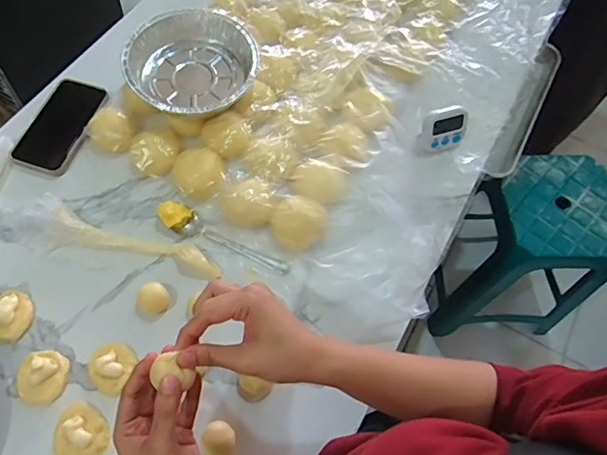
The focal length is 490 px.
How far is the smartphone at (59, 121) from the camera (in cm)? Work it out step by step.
Edge pixels: (86, 83), (33, 168)
Physical span across the view ≈ 13.7 cm
Span in the image = √((86 − 33)² + (168 − 83)²) = 100 px
Distance = focal length × physical span / span in the image = 490 × 13.7 / 100 = 67.1 cm
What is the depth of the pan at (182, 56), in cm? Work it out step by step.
Edge pixels: (120, 61), (259, 61)
Physical span across the view ≈ 18.8 cm
Span in the image = 259 − 120 = 139 px
Distance = focal length × physical span / span in the image = 490 × 18.8 / 139 = 66.3 cm
